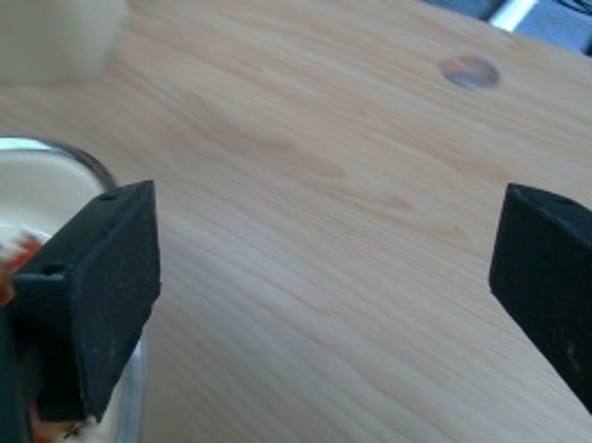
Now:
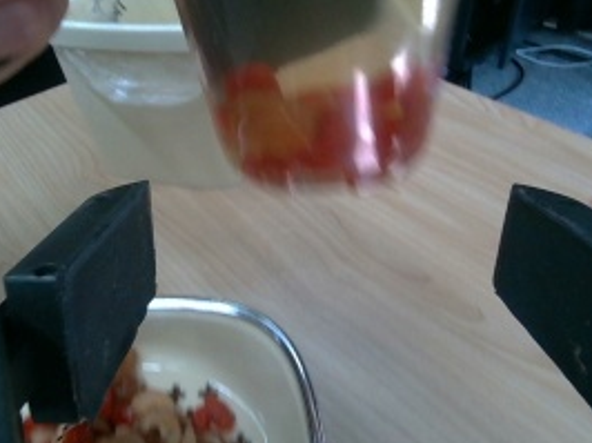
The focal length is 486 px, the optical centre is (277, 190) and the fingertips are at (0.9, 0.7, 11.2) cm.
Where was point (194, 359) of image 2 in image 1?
[8, 211]
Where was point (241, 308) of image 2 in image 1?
[53, 146]
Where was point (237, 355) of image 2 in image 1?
[53, 197]
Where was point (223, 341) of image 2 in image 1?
[36, 186]
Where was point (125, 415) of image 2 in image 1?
out of view
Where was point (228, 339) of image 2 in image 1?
[40, 182]
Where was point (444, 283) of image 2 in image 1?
[306, 147]
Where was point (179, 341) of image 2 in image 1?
out of view
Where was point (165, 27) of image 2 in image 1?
out of view
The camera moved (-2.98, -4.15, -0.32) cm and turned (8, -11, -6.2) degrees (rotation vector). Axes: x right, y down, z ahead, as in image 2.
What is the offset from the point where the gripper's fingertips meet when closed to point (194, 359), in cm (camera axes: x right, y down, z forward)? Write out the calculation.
Same point in image 1: (8, 211)
Lens distortion: small
Without the rotation = (8, 211) rotated by (-8, 11, 6.2) degrees = (113, 253)
Shift in y = 253 − 359 = -106 px
Pixels from centre = 253 − 190 = 63 px
Depth = (focal length × move down − pixels from centre × move ahead) / shift = (486 × (-4.15) − 63 × (-0.32)) / (-106) = (-2016.9 − (-20.16)) / (-106) = -1996.74 / (-106) = 18.8 cm
Right of the camera = (x − centre x) × depth / focal length = (194 − 277) × 18.8 / 486 = -3.2 cm
Down from the camera = (y − centre y) × depth / focal length = (359 − 190) × 18.8 / 486 = 6.5 cm
From the fingertips = (right, down, depth) − fingertips = (-3.2, 6.5, 18.8) − (0.9, 0.7, 11.2) = (-4.1, 5.8, 7.6) cm
Between the fingers? no
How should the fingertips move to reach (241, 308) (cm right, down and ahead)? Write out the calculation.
Same point in image 1: (53, 146)
Lens distortion: small
Without the rotation = (53, 146) rotated by (-8, 11, 6.2) degrees = (161, 197)
Shift in y = 197 − 308 = -111 px
Pixels from centre = 197 − 190 = 7 px
Depth = (focal length × move down − pixels from centre × move ahead) / shift = (486 × (-4.15) − 7 × (-0.32)) / (-111) = (-2016.9 − (-2.24)) / (-111) = -2014.66 / (-111) = 18.2 cm
Right of the camera = (x − centre x) × depth / focal length = (241 − 277) × 18.2 / 486 = -1.3 cm
Down from the camera = (y − centre y) × depth / focal length = (308 − 190) × 18.2 / 486 = 4.4 cm
From the fingertips = (right, down, depth) − fingertips = (-1.3, 4.4, 18.2) − (0.9, 0.7, 11.2) = (-2.2, 3.7, 7.0) cm
Between the fingers? no
